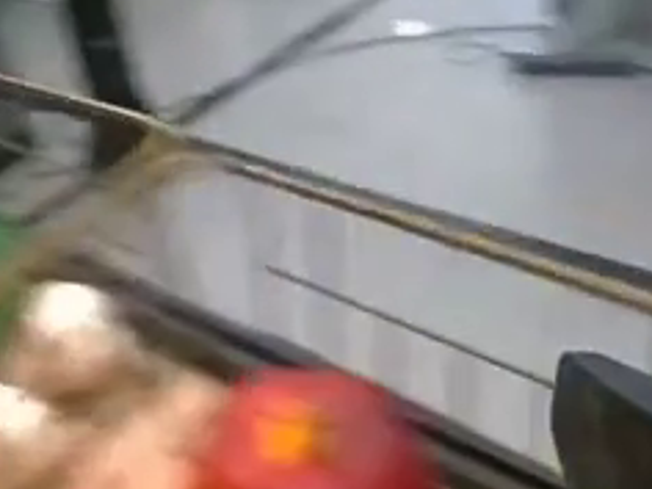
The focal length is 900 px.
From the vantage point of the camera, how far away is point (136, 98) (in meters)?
2.091

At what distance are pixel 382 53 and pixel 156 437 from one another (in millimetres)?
2380

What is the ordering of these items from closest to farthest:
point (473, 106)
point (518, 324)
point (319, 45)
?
point (518, 324) < point (473, 106) < point (319, 45)

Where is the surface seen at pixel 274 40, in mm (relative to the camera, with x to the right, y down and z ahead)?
(-168, -647, 2822)

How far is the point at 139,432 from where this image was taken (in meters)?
0.368

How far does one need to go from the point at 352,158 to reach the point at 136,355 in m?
1.811

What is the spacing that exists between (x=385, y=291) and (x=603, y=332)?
0.392 metres

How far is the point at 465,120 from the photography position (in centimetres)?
227.6

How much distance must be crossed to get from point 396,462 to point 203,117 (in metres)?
2.271

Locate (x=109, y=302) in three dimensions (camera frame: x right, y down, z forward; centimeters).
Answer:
(-10.4, 2.8, 41.6)

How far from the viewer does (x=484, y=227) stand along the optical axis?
6.228ft

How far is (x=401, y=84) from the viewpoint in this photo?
2.486m

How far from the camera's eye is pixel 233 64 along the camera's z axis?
2725 millimetres

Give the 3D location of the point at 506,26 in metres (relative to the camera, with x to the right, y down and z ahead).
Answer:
(0.513, -0.636, 2.693)

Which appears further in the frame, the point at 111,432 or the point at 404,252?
the point at 404,252

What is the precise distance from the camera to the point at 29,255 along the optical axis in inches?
14.69

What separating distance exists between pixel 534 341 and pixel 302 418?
1415mm

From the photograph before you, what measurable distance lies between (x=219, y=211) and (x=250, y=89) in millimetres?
783

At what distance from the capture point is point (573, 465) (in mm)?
107

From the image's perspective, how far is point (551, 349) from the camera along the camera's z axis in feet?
5.246

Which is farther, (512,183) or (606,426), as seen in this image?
(512,183)

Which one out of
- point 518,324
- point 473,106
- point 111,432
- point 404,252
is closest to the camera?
point 111,432

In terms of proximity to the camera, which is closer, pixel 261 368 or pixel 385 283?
pixel 261 368
